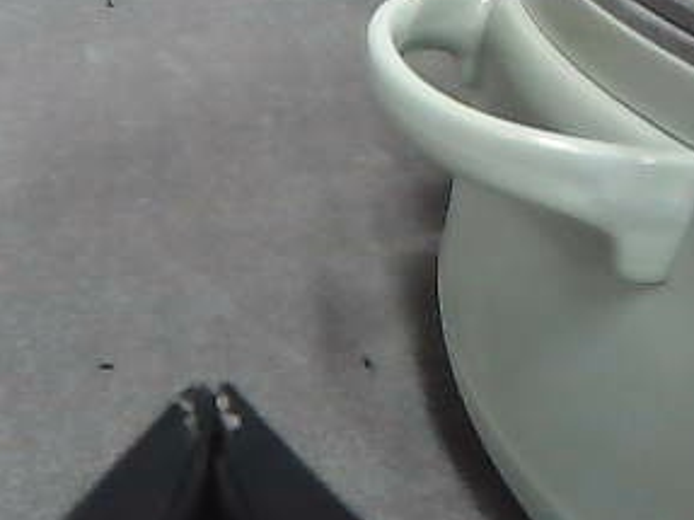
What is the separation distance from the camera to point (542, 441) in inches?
9.34

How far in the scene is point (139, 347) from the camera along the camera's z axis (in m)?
0.313

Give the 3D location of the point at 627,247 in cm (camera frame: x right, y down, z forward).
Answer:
(4.6, -0.2, 18.9)

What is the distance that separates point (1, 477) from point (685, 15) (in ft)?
0.629

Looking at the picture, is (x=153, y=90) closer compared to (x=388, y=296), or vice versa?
(x=388, y=296)

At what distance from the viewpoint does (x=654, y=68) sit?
0.183 m

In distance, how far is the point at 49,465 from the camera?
0.904 feet

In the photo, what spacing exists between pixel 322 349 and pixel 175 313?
46mm

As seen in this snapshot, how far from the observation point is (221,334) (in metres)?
0.319

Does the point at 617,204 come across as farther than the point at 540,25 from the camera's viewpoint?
No

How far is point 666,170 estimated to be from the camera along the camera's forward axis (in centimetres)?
18.0

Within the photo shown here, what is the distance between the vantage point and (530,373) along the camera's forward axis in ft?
0.778

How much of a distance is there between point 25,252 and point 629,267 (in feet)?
0.698

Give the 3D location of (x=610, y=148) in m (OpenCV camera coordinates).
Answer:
(0.041, -0.018, 0.181)

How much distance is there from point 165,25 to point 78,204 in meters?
0.142

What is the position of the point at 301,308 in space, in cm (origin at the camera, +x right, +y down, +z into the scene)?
(-1.4, 1.5, 33.2)

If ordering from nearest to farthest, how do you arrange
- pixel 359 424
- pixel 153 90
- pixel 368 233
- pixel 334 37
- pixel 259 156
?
pixel 359 424 → pixel 368 233 → pixel 259 156 → pixel 153 90 → pixel 334 37

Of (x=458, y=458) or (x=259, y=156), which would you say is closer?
(x=458, y=458)

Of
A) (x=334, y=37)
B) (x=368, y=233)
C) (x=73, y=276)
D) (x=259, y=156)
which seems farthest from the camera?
(x=334, y=37)

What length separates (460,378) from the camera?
271 mm

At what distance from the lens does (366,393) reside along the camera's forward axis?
306 mm

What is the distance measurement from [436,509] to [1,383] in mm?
121

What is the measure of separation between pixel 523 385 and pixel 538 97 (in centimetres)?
6.6
